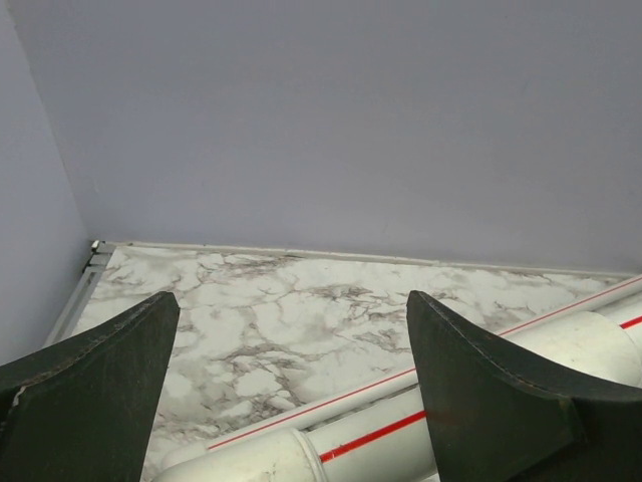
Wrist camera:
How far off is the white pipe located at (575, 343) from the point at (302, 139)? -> 53 cm
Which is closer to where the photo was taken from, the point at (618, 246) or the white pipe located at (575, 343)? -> the white pipe located at (575, 343)
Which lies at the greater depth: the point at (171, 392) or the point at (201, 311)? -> the point at (201, 311)
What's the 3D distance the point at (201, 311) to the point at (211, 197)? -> 19 cm
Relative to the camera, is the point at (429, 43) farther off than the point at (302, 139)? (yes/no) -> no
